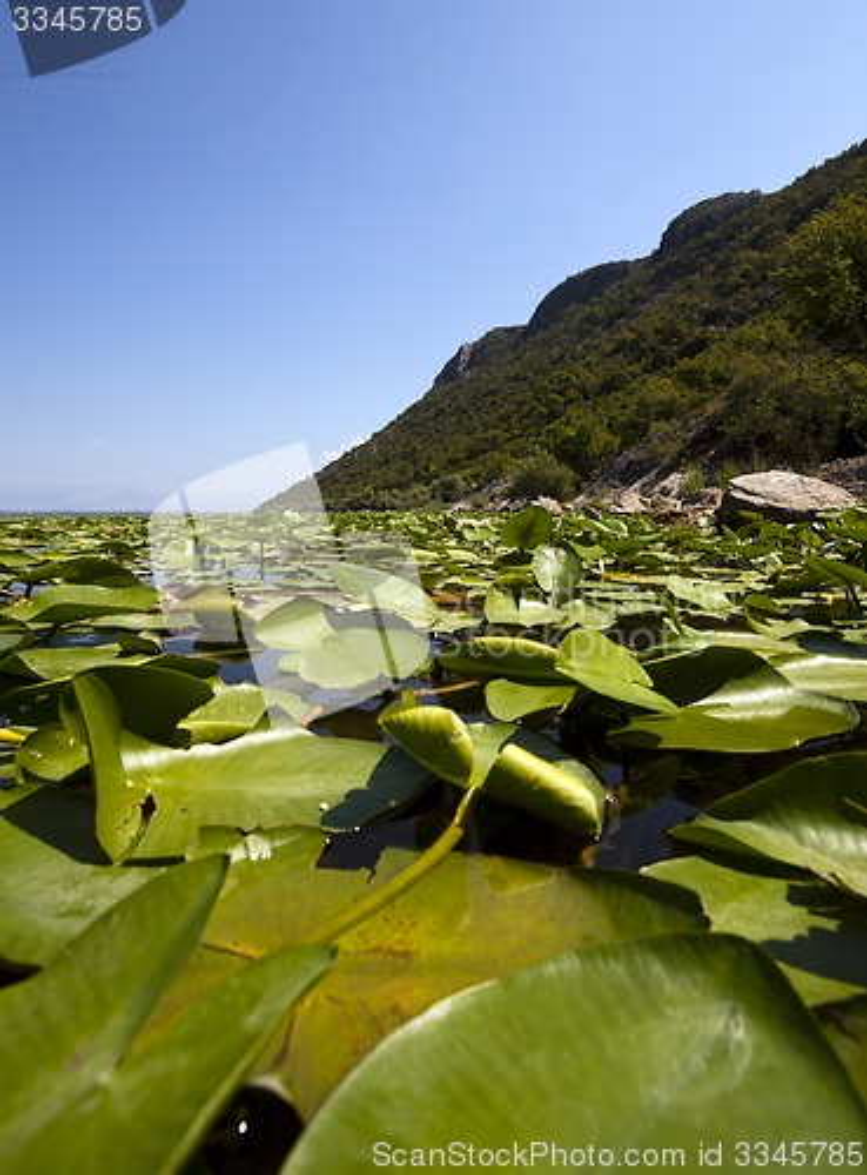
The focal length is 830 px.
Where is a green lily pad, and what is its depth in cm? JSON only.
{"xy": [745, 717], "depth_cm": 70.1}
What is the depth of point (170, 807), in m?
0.540
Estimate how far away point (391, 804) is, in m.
0.559
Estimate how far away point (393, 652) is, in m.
0.888
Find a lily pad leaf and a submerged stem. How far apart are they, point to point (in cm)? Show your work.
Lily pad leaf: at (421, 938), depth ≈ 42.9 cm
Submerged stem: at (395, 882), depth ≈ 45.2 cm
Offset in the image plane ≈ 2.6 cm
Depth offset = 45.2 - 42.9 = 2.3 cm
Distance = √(offset in the image plane² + depth offset²) = √(2.6² + 2.3²) = 3.5 cm
